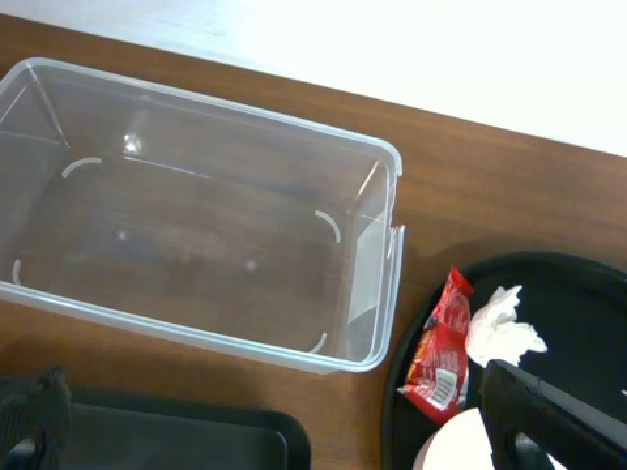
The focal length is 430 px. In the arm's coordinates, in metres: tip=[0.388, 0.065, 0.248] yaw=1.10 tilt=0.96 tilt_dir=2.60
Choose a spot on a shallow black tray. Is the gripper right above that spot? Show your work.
Shallow black tray: pixel (614, 330)
Where the gripper would land: (236, 441)
Error right in the image ≈ 0.354 m
Error up in the image ≈ 0.100 m
Image right, in the arm's axes = (cos(yaw), sin(yaw)) = (cos(1.10), sin(1.10)) = (0.454, 0.891)
Image up, in the arm's axes = (-sin(yaw), cos(yaw)) = (-0.891, 0.454)
Move = error right · image right + error up · image up = 0.354 · (0.454, 0.891) + 0.100 · (-0.891, 0.454) = (0.072, 0.361) m
Goal = tip + move = (0.388, 0.065) + (0.072, 0.361) = (0.460, 0.426) m
Distance to move = √(0.072² + 0.361²) = 0.368 m
Lined up (within 0.02 m)? 0.368 ≥ 0.02, so no
